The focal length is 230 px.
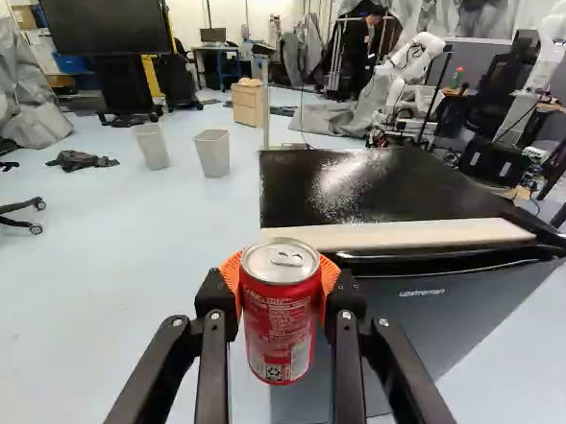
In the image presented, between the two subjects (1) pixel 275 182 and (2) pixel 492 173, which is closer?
(1) pixel 275 182

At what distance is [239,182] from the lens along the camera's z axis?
7.084 ft

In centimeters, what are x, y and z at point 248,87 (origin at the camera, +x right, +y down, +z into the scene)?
(-48.0, -171.0, 324.1)

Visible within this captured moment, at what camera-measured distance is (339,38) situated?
4.738m

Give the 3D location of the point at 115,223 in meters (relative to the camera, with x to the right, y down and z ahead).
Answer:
(-1.191, 0.088, 1.627)

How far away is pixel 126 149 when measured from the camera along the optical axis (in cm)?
283.5

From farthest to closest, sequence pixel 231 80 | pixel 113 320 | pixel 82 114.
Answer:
pixel 231 80 → pixel 82 114 → pixel 113 320

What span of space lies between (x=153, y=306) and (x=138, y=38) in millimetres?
3524

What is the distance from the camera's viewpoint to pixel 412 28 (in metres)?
2.910

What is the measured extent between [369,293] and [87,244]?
177.5cm

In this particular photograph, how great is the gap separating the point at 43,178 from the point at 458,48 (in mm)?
4619

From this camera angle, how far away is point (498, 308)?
1.296 ft

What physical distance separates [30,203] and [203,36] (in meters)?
6.064

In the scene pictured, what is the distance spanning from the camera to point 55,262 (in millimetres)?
1319

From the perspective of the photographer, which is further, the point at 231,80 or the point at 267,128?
the point at 231,80

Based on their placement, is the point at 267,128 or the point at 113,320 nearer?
the point at 113,320

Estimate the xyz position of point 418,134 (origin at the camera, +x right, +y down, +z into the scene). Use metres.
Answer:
(1.250, -0.711, 2.148)

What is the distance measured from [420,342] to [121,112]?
4.733 metres

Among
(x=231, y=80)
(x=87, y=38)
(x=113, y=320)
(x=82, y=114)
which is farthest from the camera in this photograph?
(x=231, y=80)

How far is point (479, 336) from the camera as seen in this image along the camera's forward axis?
17.77 inches

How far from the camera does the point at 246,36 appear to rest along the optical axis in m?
7.010

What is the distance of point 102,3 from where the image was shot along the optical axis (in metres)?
2.765

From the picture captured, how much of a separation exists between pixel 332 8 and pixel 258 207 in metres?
8.765
